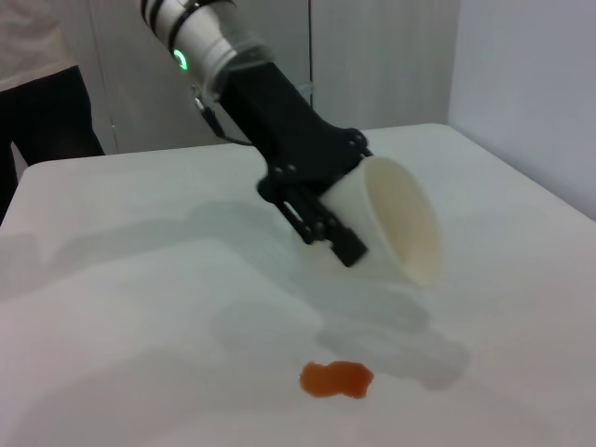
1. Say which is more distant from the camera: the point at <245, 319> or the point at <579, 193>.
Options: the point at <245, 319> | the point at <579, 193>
the point at <579, 193>
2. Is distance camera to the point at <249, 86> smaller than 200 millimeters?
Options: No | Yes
No
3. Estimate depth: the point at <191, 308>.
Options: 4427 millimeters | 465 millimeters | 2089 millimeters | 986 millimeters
465 millimeters
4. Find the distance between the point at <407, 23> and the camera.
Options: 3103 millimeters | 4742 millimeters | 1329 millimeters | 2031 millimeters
1329 millimeters
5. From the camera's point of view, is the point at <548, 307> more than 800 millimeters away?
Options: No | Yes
No
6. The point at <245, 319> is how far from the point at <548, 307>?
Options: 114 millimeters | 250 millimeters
250 millimeters
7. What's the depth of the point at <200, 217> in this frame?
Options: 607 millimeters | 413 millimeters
607 millimeters
